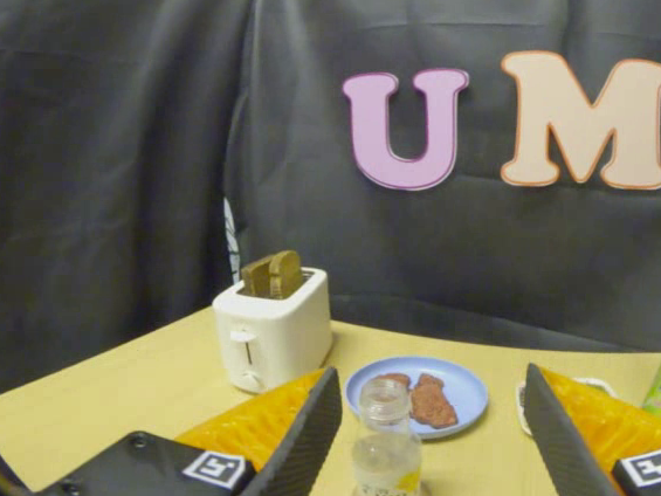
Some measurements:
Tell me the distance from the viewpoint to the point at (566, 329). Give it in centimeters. 69.8 cm
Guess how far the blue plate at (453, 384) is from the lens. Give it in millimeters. 516 mm
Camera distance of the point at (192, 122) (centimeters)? 96.0 cm
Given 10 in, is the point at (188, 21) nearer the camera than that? No
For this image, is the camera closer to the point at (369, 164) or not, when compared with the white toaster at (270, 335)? No
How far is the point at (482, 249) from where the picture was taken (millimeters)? 774 mm
